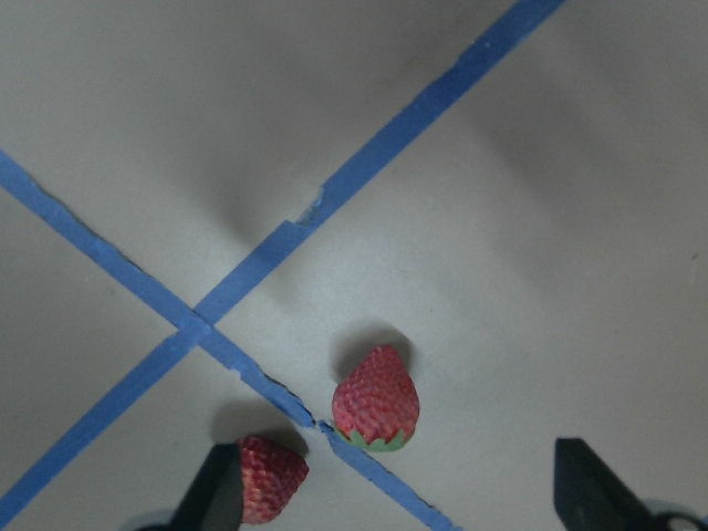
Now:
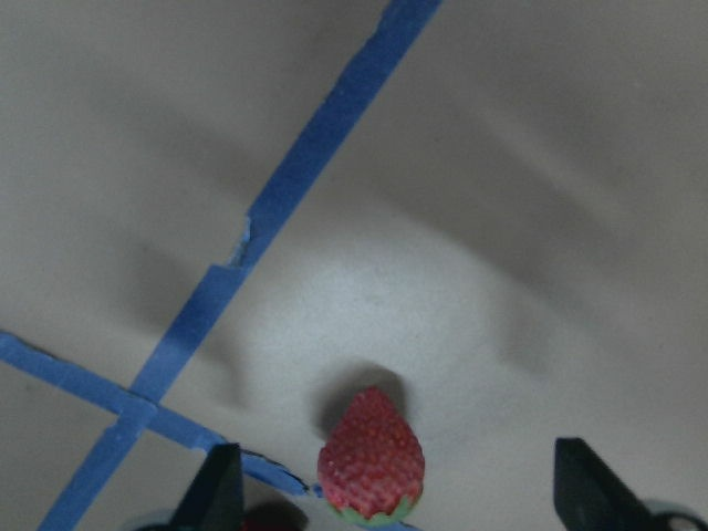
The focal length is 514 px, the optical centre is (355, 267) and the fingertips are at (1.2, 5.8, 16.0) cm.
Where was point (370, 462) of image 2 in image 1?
[379, 398]
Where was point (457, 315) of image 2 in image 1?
[467, 299]
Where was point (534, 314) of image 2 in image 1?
[533, 305]
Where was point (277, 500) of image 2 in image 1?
[287, 427]
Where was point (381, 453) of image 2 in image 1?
[388, 392]
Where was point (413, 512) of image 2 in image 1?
[404, 449]
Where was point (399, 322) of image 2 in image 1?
[419, 296]
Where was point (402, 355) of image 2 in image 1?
[415, 324]
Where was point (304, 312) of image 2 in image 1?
[346, 273]
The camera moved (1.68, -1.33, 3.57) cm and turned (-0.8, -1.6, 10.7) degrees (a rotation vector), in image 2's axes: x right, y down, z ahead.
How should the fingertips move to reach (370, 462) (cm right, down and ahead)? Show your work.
Same point in image 1: (379, 398)
Lens distortion: small
With the camera's turn undone = (379, 398) rotated by (0.8, 1.6, -10.7) degrees = (416, 383)
Shift in y = 383 − 462 = -79 px
Pixels from centre = 383 − 267 = 116 px
Depth = (focal length × move down − pixels from centre × move ahead) ÷ shift = (514 × (-1.33) − 116 × 3.57) ÷ (-79) = (-683.62 − 414.12) ÷ (-79) = -1097.74 ÷ (-79) = 13.9 cm
Right of the camera = (x − centre x) × depth ÷ focal length = (370 − 355) × 13.9 ÷ 514 = 0.4 cm
Down from the camera = (y − centre y) × depth ÷ focal length = (462 − 267) × 13.9 ÷ 514 = 5.3 cm
From the fingertips = (right, down, depth) − fingertips = (0.4, 5.3, 13.9) − (1.2, 5.8, 16.0) = (-0.8, -0.5, -2.1) cm
Between the fingers? yes
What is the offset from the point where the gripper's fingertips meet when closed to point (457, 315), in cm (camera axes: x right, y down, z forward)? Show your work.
Same point in image 1: (467, 299)
Lens distortion: small
With the camera's turn undone = (467, 299) rotated by (0.8, 1.6, -10.7) degrees = (485, 269)
Shift in y = 269 − 315 = -46 px
Pixels from centre = 269 − 267 = 2 px
Depth = (focal length × move down − pixels from centre × move ahead) ÷ shift = (514 × (-1.33) − 2 × 3.57) ÷ (-46) = (-683.62 − 7.14) ÷ (-46) = -690.76 ÷ (-46) = 15.0 cm
Right of the camera = (x − centre x) × depth ÷ focal length = (457 − 355) × 15.0 ÷ 514 = 3.0 cm
Down from the camera = (y − centre y) × depth ÷ focal length = (315 − 267) × 15.0 ÷ 514 = 1.4 cm
From the fingertips = (right, down, depth) − fingertips = (3.0, 1.4, 15.0) − (1.2, 5.8, 16.0) = (1.8, -4.4, -1.0) cm
Between the fingers? no
